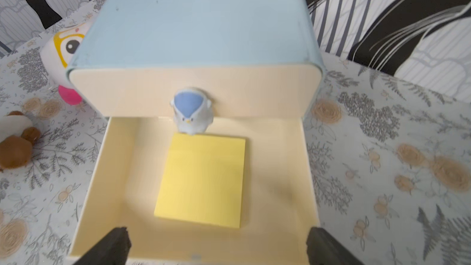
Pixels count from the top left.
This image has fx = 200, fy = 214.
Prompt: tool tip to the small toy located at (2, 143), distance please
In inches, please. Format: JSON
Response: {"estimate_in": 13.6}

